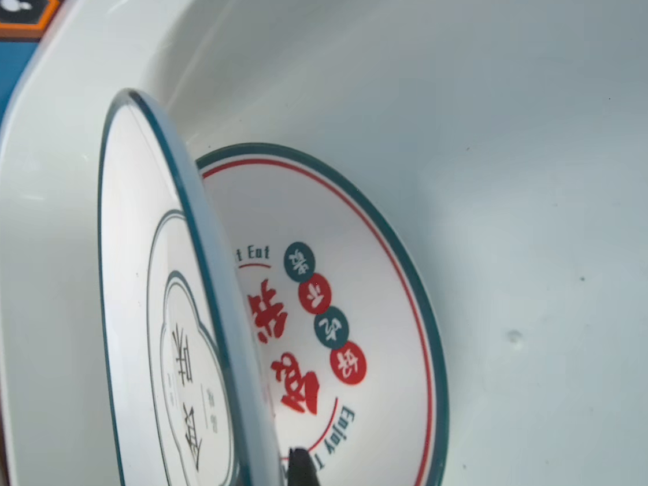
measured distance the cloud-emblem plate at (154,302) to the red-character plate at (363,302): 0.091 m
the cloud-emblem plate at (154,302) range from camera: 0.161 m
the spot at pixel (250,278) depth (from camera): 0.204 m
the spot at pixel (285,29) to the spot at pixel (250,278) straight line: 0.113 m
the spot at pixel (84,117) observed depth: 0.190 m
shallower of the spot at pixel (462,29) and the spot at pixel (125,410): the spot at pixel (462,29)
